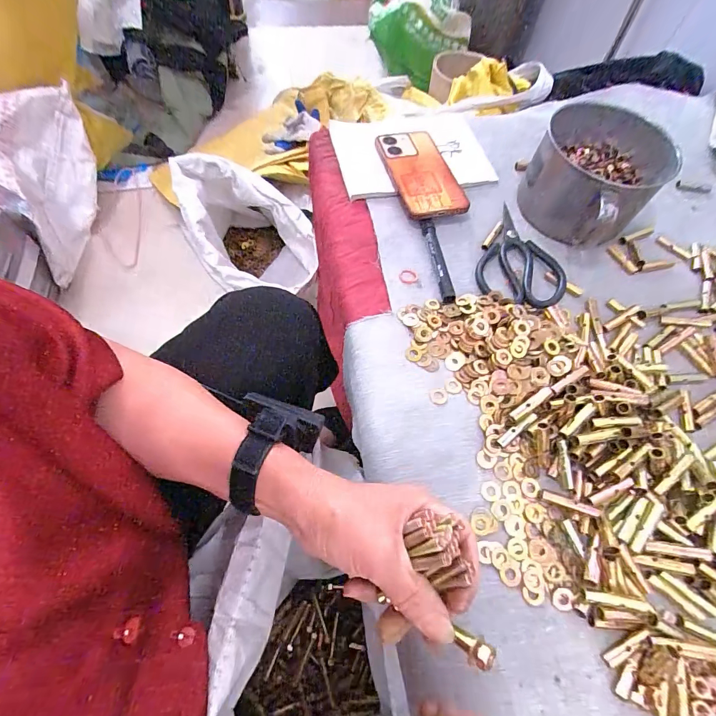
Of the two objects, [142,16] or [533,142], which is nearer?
[533,142]

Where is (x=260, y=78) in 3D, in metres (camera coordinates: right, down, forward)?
(-0.307, -0.877, 1.182)

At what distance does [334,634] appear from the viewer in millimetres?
472

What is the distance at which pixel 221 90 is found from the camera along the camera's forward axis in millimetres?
1034

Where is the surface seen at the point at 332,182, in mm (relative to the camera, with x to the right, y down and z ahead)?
(-32, -222, 477)

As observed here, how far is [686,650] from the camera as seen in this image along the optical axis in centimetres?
26.1

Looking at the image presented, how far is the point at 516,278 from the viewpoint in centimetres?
42.5

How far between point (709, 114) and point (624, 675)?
2.471 feet

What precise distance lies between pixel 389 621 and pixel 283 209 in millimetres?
633

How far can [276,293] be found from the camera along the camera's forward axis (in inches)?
14.58

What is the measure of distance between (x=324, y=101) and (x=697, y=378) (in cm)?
100.2

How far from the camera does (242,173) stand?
0.689m

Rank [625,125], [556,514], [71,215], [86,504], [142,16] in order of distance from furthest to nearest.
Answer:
[71,215] → [142,16] → [625,125] → [556,514] → [86,504]

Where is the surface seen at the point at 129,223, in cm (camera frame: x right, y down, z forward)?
(-56.3, -33.0, 92.8)

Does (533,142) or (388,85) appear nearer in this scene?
(533,142)

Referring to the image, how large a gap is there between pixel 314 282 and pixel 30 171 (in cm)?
66.0

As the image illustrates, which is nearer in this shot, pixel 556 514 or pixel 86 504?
pixel 86 504

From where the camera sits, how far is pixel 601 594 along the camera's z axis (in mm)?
281

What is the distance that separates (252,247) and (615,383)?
33.42 inches

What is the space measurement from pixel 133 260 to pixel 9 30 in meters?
0.431

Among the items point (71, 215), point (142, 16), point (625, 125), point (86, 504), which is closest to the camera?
point (86, 504)

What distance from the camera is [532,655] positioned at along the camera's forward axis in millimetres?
276

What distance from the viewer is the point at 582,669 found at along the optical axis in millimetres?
273
